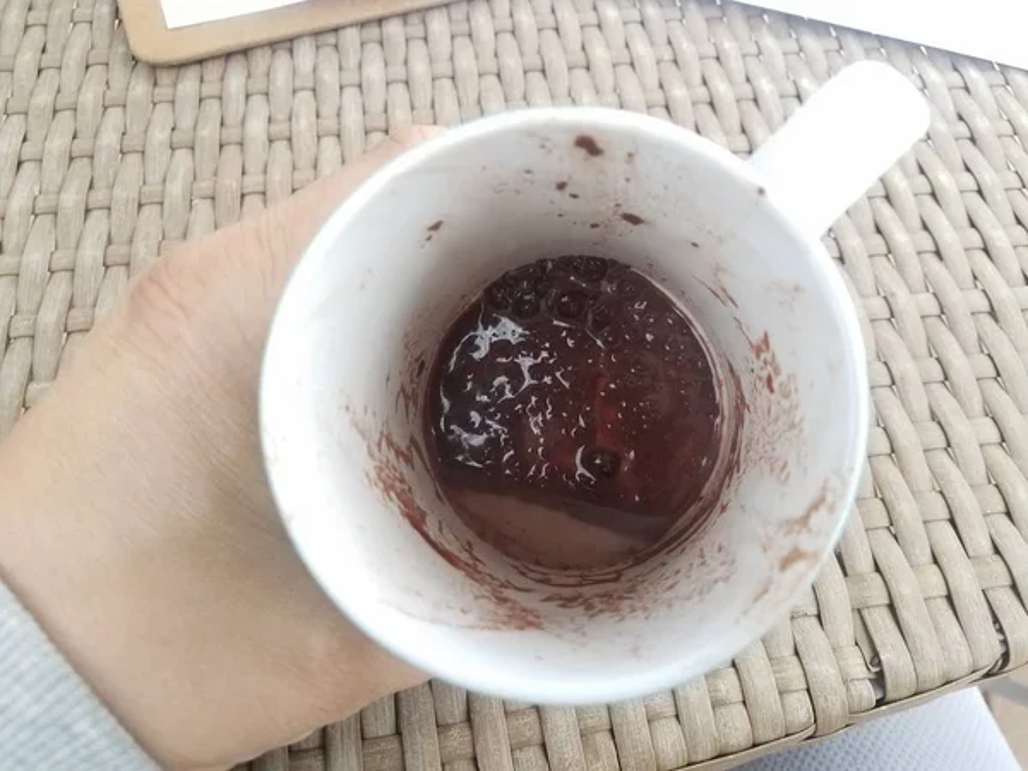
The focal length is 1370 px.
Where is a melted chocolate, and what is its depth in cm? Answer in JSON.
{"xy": [574, 415], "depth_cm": 25.3}
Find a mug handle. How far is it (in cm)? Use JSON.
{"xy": [842, 143], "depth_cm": 20.5}
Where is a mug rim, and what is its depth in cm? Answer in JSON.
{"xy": [480, 667], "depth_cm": 18.8}
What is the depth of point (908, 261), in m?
0.305
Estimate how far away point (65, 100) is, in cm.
31.6
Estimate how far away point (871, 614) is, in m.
0.275
